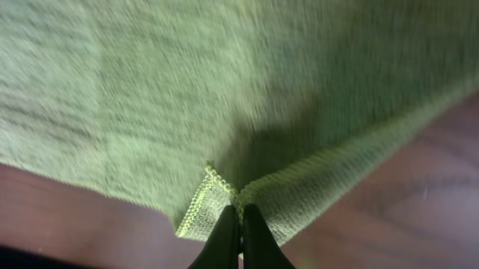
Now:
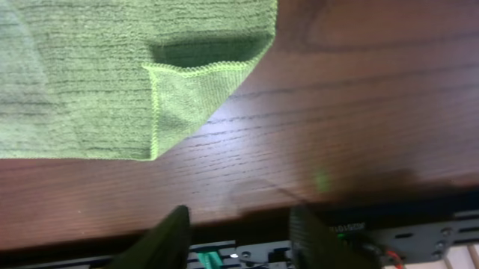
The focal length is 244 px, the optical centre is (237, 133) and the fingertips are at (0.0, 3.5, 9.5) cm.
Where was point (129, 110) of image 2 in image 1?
[182, 169]
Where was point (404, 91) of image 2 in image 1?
out of view
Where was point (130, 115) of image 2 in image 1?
[181, 173]
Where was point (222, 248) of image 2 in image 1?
out of view
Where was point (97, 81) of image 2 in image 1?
[158, 131]
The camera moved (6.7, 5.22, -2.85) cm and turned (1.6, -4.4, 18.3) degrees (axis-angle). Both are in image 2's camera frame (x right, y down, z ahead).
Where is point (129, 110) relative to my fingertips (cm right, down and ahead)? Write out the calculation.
In image 1: (182, 169)
Lens distortion: small
Without the rotation = (182, 169) rotated by (-1.6, 4.4, -18.3) degrees = (216, 188)
Shift in x = 216 − 129 = 87 px
Pixels from centre = 216 − 237 = -21 px
Depth = (focal length × move right − pixels from centre × move ahead) ÷ shift = (244 × 6.7 − (-21) × (-2.85)) ÷ 87 = (1634.8 − 59.85) ÷ 87 = 1574.95 ÷ 87 = 18.1 cm
Right of the camera = (x − centre x) × depth ÷ focal length = (129 − 237) × 18.1 ÷ 244 = -8.0 cm
Down from the camera = (y − centre y) × depth ÷ focal length = (110 − 133) × 18.1 ÷ 244 = -1.7 cm
From the fingertips = (right, down, depth) − fingertips = (-8.0, -1.7, 18.1) − (0.0, 3.5, 9.5) = (-8.0, -5.2, 8.6) cm
Between the fingers? no
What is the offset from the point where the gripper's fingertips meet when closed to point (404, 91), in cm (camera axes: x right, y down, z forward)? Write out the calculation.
In image 1: out of view, so can't triangulate
Depth by eye ≈ 16.9 cm
Right of the camera ≈ 11.7 cm
Down from the camera ≈ -3.0 cm
From the fingertips = (right, down, depth) − fingertips = (11.7, -3.0, 16.9) − (0.0, 3.5, 9.5) = (11.7, -6.5, 7.4) cm
Between the fingers? no
